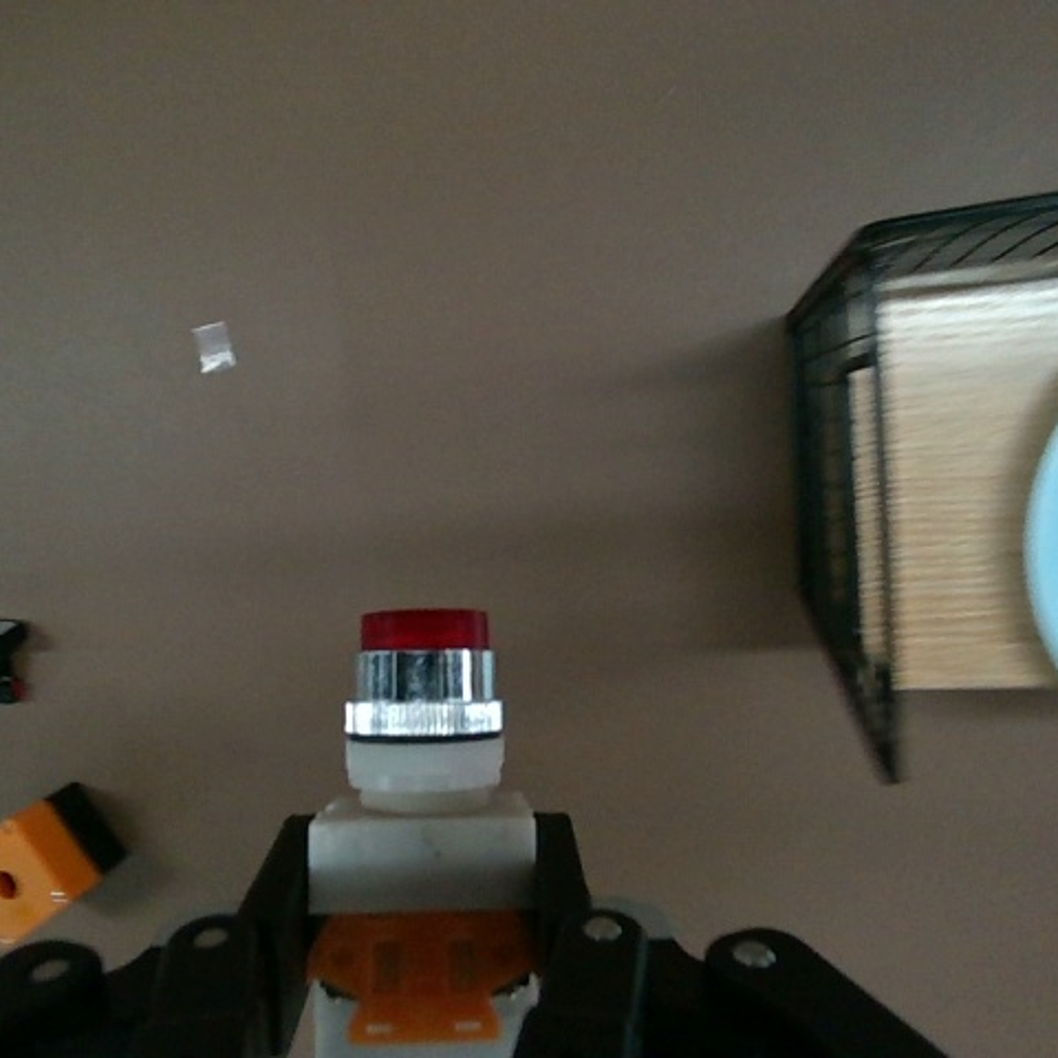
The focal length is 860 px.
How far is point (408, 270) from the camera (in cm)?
50.5
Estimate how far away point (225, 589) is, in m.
0.576
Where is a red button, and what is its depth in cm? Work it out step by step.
Position in the image: (391, 629)
Opposite edges: (362, 629), (486, 629)
Size in the image = 486 - 362 = 124 px
Real size ≈ 2.4 cm
Distance = focal length * real size / size in the image = 860 * 2.4 / 124 = 16.6 cm
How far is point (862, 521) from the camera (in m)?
0.319
